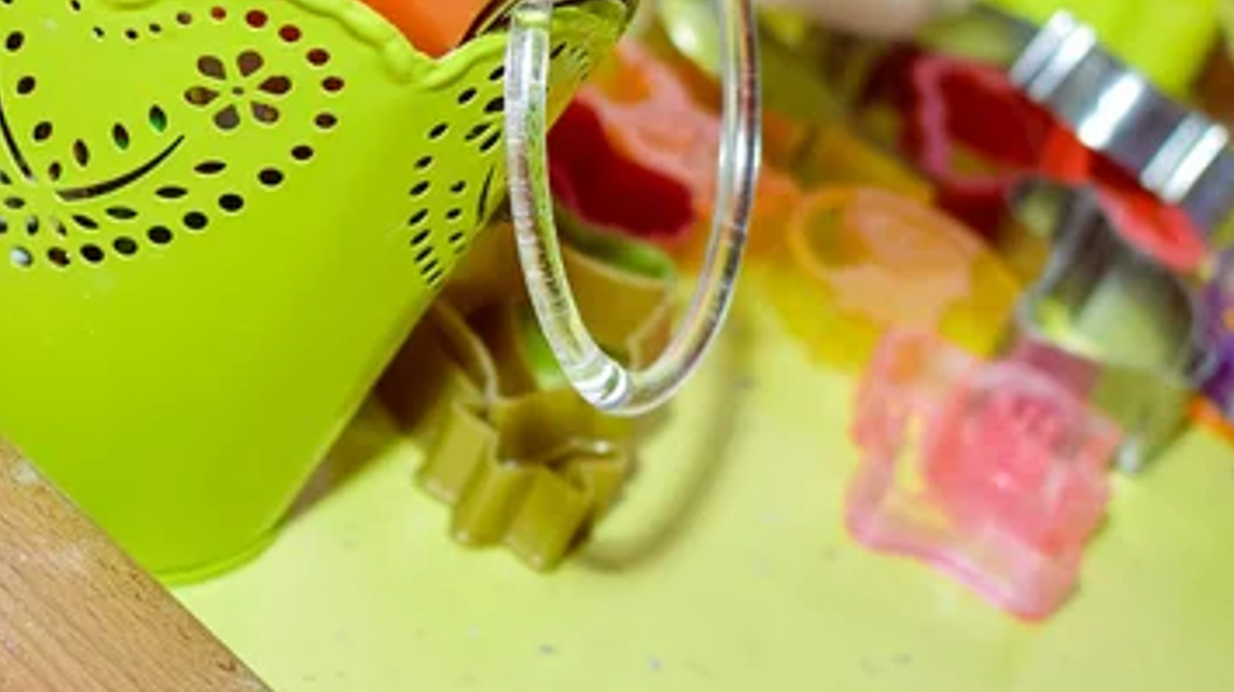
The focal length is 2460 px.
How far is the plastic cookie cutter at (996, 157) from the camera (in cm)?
68.7
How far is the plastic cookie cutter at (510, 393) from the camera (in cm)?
54.8
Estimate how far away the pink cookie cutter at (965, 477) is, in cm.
60.6
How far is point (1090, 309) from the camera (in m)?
0.65
